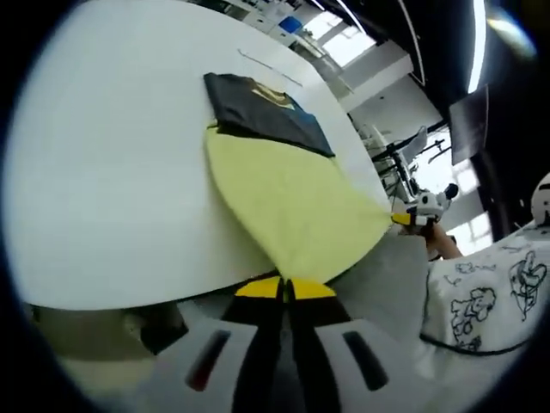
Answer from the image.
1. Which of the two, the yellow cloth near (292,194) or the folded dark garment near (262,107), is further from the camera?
The folded dark garment, it's more distant.
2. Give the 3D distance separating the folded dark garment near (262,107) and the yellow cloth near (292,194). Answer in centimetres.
Close to 18.5 cm.
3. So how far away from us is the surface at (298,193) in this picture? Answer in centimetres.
Depth: 27.8 cm.
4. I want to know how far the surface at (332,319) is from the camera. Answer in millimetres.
It's roughly 65 mm from the lens.
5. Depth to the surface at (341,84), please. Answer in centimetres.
I'd say 313.5 cm.
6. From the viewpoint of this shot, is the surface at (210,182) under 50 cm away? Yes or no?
Yes.
